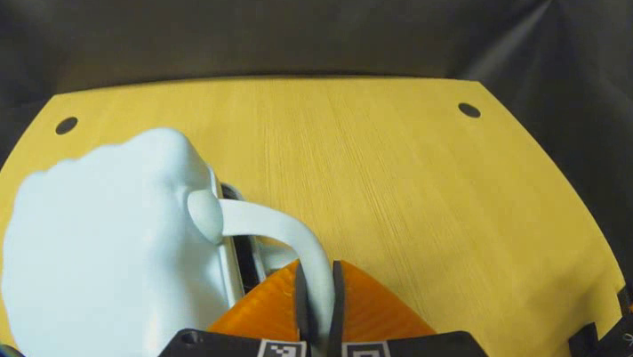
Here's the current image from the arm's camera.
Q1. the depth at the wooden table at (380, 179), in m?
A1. 0.388 m

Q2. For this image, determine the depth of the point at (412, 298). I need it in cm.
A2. 27.8 cm

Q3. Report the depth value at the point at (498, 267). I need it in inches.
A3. 12.0 in

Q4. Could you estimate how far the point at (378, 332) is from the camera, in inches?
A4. 3.3 in

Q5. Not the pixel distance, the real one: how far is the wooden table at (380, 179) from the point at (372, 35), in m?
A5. 0.333 m

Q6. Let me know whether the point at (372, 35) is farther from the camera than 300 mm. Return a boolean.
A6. True

